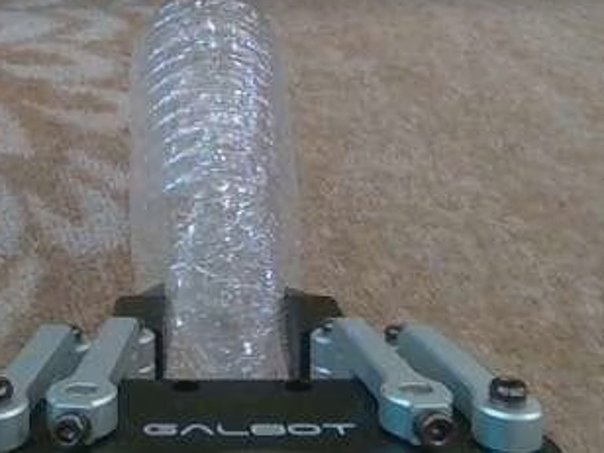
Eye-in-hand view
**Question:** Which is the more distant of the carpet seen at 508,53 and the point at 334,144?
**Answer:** That would be the carpet seen at 508,53.

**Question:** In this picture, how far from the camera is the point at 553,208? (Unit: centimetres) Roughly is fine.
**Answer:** That's 38 cm.

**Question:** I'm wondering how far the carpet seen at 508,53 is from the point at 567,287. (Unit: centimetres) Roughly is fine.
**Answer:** 22 cm or so.

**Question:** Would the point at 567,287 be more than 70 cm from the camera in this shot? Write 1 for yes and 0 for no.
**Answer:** 0

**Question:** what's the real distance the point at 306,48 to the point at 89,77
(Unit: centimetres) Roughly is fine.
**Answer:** Approximately 14 cm.

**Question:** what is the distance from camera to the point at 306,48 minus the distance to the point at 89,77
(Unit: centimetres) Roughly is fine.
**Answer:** It's 8 cm deeper.

